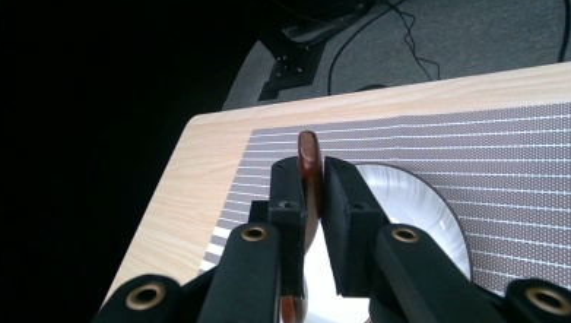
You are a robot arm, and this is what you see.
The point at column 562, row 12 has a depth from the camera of 38in.
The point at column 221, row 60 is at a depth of 56in.
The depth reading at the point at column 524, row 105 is 10in.
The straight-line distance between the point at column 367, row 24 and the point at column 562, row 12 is 27in.
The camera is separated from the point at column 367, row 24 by 57in.
